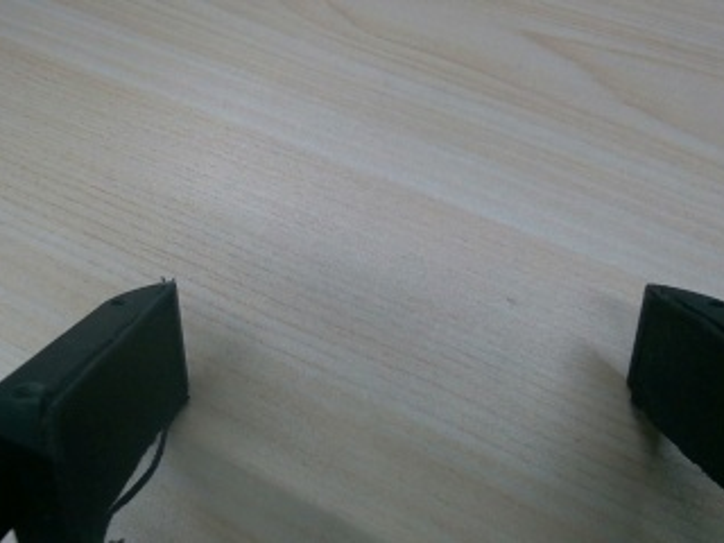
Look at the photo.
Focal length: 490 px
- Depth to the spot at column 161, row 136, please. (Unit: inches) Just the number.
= 5.2
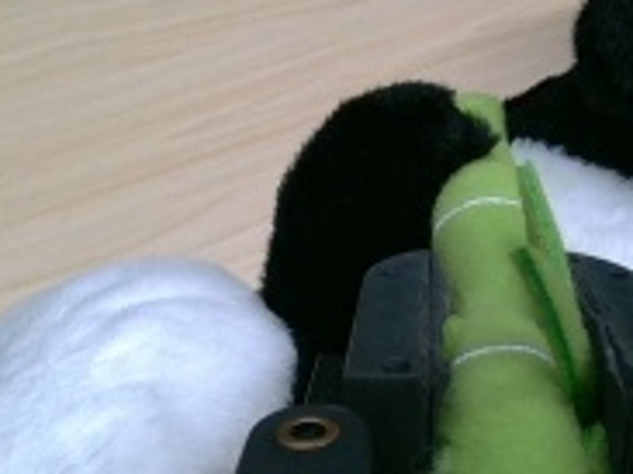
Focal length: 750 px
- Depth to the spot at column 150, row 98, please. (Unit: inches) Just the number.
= 15.2
